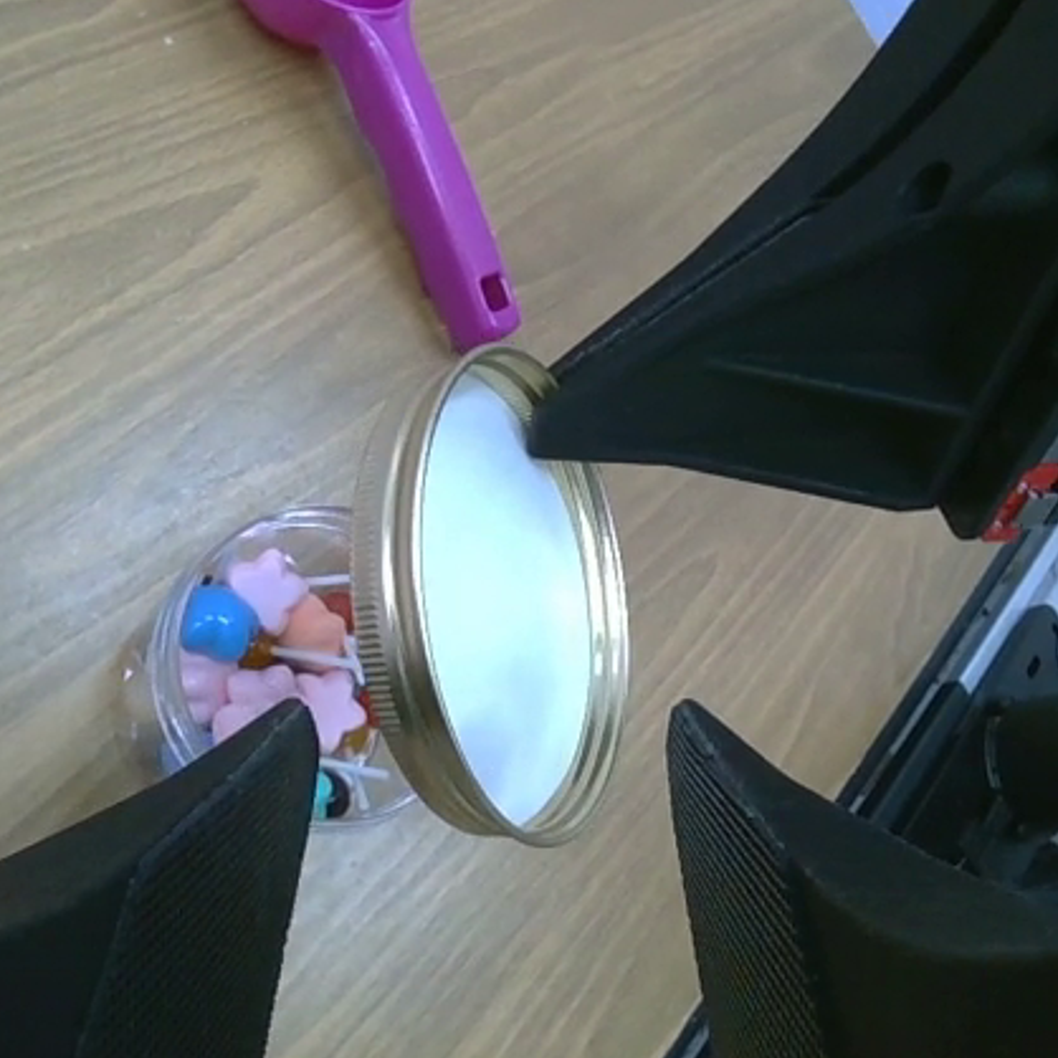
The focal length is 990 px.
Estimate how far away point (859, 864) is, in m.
0.09
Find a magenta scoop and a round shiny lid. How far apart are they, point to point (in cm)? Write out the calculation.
Magenta scoop: pixel (345, 16), depth ≈ 32.0 cm
Round shiny lid: pixel (489, 603), depth ≈ 17.4 cm
Difference across the image ≈ 19.7 cm
Depth difference = 32.0 - 17.4 = 14.6 cm
Straight-line distance = √(difference across the image² + depth difference²) = √(19.7² + 14.6²) = 24.5 cm
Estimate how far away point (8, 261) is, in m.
0.28
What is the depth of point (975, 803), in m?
0.45
